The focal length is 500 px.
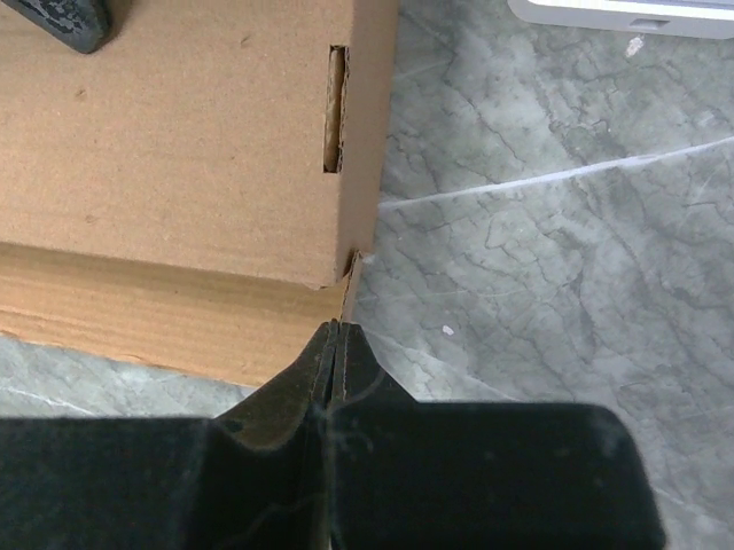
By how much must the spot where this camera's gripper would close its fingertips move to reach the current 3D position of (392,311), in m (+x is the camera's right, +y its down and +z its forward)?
(0.017, -0.005, 0.036)

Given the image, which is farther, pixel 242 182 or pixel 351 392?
pixel 242 182

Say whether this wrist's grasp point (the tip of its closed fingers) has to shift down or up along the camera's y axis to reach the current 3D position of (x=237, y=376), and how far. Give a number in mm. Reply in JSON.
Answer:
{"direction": "down", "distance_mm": 19}

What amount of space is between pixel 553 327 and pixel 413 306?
0.050 metres

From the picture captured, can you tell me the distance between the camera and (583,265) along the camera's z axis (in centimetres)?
16.8

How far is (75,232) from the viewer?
0.470ft

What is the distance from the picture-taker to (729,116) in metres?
0.149

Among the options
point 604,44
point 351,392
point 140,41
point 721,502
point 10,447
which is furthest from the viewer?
point 721,502

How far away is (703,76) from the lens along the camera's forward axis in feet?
0.483

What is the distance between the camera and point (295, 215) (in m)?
0.130

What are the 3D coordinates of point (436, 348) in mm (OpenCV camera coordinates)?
(26, 27, 186)

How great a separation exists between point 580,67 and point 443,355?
0.107m

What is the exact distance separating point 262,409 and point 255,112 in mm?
77

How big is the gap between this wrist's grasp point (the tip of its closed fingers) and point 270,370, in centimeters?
4.3

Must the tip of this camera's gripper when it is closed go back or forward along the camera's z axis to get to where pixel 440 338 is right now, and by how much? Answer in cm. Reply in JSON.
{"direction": "forward", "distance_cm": 3.5}

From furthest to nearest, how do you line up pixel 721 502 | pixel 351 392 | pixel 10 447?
pixel 721 502 → pixel 351 392 → pixel 10 447

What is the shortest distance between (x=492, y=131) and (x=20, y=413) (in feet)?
0.817

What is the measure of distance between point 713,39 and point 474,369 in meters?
0.127

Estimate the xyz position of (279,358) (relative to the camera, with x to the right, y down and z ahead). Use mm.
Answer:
(-32, 30, 179)

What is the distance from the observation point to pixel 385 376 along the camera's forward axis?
0.100m

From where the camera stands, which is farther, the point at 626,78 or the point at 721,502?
the point at 721,502

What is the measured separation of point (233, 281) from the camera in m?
0.188

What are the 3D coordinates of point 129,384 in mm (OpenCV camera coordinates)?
(-105, 49, 218)

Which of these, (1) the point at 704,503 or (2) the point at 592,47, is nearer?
(2) the point at 592,47

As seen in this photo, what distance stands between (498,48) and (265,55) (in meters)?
0.077

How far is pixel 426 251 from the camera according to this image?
17.7 centimetres

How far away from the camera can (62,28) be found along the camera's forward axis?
123 millimetres
